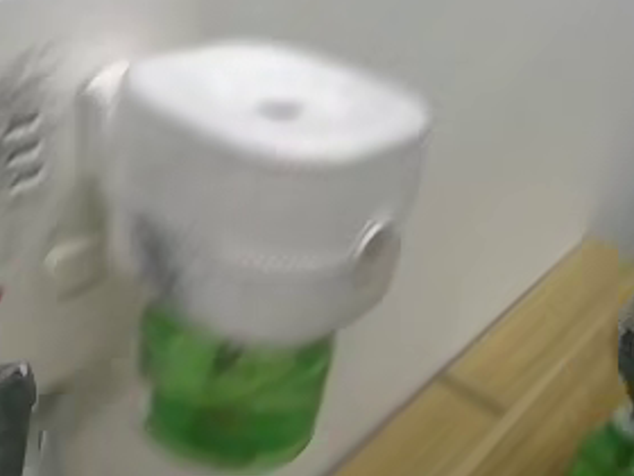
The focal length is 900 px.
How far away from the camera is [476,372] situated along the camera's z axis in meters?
0.542

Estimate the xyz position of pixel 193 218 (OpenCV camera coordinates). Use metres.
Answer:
(-0.023, -0.004, 0.163)

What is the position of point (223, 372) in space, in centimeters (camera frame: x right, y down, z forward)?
(-1.9, 2.7, 17.6)

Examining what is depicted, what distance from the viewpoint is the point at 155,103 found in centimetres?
16.4

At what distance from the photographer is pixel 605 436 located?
44.5cm

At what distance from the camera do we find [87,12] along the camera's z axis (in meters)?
0.180

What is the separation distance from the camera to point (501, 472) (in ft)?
1.541

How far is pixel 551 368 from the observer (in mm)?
553

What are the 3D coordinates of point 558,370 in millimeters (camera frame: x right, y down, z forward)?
(147, 81, 553)

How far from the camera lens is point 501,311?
0.546 metres

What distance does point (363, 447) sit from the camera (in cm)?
47.3

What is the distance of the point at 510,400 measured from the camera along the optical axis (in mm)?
523
